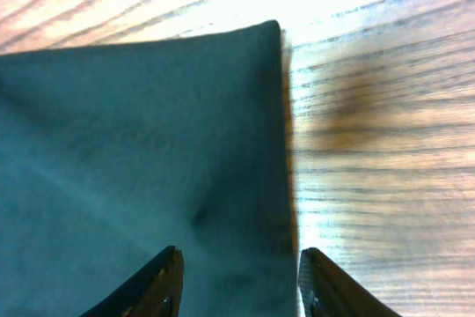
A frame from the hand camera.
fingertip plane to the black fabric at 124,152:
6 cm.
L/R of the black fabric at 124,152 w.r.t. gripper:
Left.
